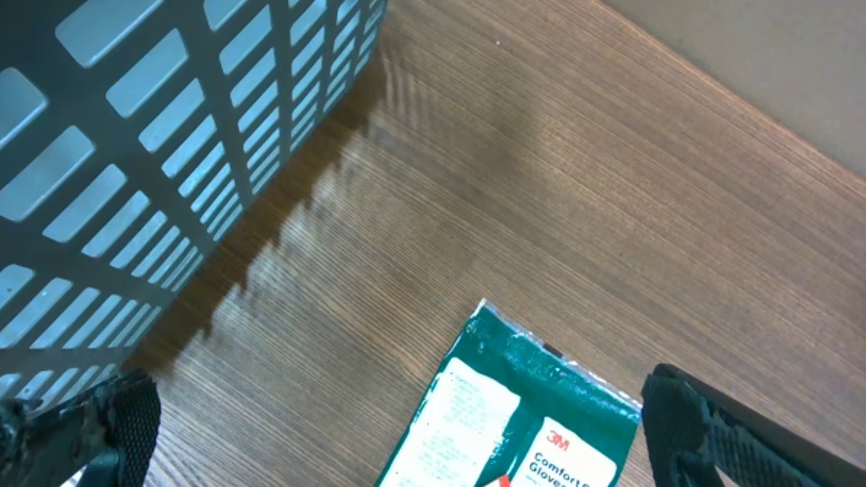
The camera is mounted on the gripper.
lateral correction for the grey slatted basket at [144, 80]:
Left.
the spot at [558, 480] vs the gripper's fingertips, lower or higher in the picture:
Lower.
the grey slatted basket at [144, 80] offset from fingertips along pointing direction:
61 mm.
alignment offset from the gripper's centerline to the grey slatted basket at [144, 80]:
71 mm to the left; 52 mm up.
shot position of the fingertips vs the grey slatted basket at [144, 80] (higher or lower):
Lower.
